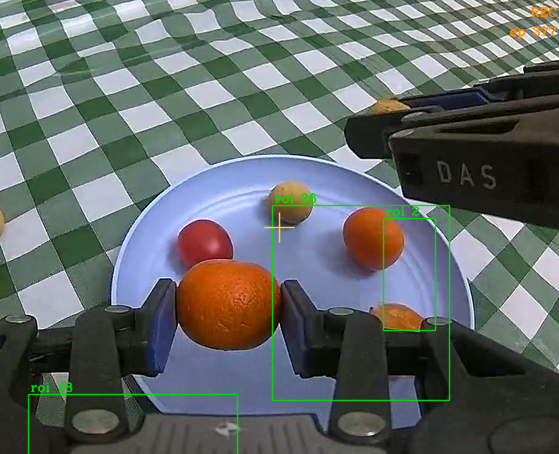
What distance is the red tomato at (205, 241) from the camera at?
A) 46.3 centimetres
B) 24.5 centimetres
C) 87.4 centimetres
B
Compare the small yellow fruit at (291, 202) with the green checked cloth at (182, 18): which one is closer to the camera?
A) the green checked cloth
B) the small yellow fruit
B
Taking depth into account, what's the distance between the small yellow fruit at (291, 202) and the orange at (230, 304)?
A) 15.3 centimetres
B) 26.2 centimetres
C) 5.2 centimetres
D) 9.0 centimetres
A
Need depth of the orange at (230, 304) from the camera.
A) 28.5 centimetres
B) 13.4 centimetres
B
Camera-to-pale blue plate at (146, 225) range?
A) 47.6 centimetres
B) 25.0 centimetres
B
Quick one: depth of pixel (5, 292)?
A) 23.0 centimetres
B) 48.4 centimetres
A
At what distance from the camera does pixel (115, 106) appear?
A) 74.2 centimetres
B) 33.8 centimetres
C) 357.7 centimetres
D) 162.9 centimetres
B
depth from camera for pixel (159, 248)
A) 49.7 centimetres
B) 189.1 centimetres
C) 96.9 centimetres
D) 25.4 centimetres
D
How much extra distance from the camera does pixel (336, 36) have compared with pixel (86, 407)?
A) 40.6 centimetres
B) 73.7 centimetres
A
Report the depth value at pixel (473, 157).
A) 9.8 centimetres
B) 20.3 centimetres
A
